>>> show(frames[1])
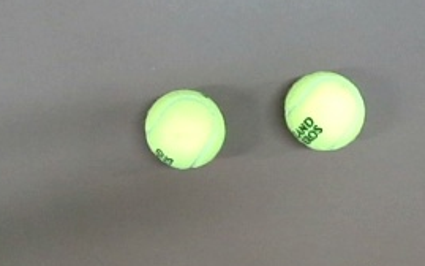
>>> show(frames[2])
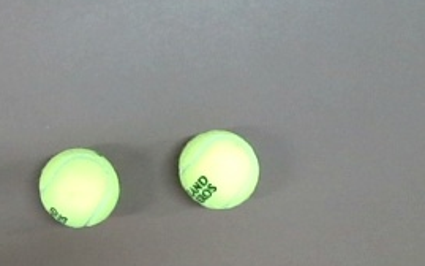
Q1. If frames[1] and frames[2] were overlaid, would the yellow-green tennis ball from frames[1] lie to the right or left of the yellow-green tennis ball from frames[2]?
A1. Right.

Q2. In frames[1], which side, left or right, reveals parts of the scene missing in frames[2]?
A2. Left.

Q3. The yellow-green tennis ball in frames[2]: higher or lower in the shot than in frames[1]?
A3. Lower.

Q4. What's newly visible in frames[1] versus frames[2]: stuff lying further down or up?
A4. Down.

